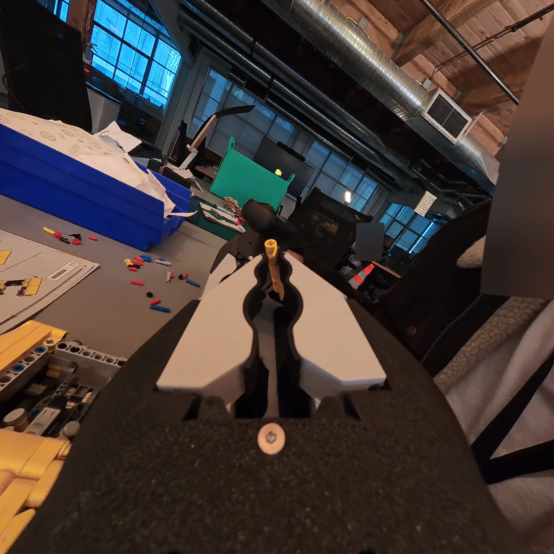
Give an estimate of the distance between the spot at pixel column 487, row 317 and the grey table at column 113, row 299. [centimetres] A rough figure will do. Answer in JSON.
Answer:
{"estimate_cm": 44}
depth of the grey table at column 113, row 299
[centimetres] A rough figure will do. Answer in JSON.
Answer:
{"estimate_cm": 29}
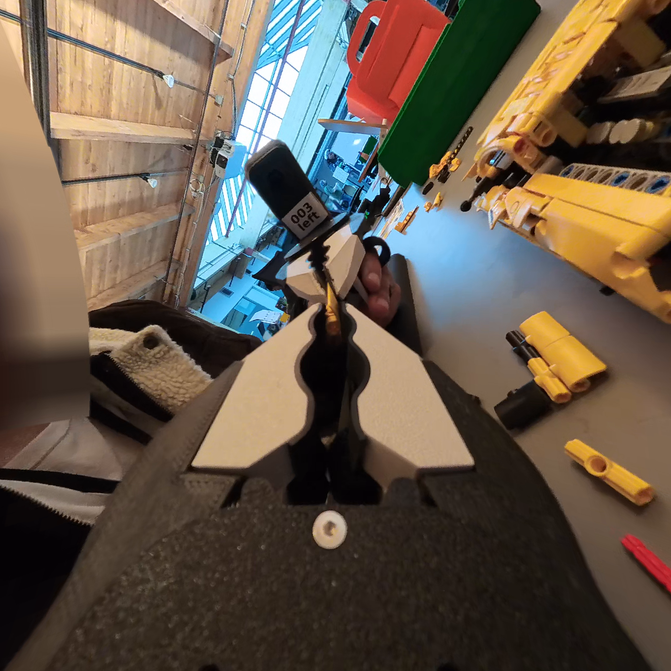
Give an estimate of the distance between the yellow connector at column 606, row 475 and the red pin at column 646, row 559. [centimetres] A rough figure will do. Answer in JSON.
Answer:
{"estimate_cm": 2}
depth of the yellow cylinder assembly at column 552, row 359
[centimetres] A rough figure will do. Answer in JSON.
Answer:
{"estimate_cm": 13}
